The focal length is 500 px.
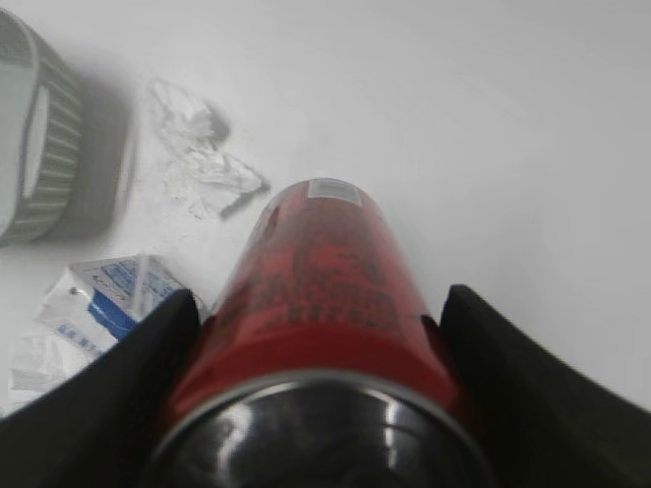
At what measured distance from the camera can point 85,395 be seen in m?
0.076

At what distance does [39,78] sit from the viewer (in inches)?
11.75

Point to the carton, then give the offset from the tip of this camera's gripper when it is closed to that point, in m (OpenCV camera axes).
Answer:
(103,295), offset (-0.123, 0.013, 0.158)

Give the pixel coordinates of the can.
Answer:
[326,295]

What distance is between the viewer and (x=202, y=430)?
76 mm

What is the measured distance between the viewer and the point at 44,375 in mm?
361

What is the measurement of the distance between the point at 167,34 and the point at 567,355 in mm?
388

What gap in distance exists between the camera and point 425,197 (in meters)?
0.379

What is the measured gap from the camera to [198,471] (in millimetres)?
76

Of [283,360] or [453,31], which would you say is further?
[453,31]

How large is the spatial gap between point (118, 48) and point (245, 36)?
3.79 inches

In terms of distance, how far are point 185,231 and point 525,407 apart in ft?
1.097

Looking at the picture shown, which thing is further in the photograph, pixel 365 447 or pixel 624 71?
pixel 624 71

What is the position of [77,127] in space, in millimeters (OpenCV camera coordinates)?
(-176, -69, 354)

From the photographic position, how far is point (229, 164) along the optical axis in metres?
0.370

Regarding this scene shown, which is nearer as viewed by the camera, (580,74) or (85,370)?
(85,370)

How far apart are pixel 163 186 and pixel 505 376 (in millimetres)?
338

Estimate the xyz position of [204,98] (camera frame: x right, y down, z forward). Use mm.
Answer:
(-93, -97, 380)

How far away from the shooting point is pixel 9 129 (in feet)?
1.246
